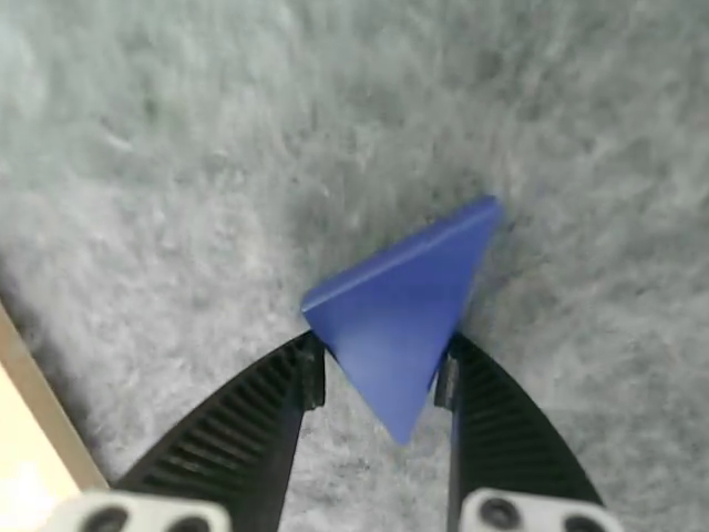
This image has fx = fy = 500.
<question>What is the depth value of point [177, 398]?</question>
<answer>5.2 in</answer>
<question>Please verify whether the lens is less than 3 in from point [59, 72]. Return a boolean.</question>
<answer>false</answer>
<question>How far away does point [335, 225] sit from the point where this was shot?</question>
<answer>4.3 in</answer>
<question>Distance from camera to point [337, 51]: does it exceed 6 in? Return a boolean.</question>
<answer>false</answer>
<question>Any idea how far point [387, 326] is from point [59, 72]?</question>
<answer>3.3 in</answer>
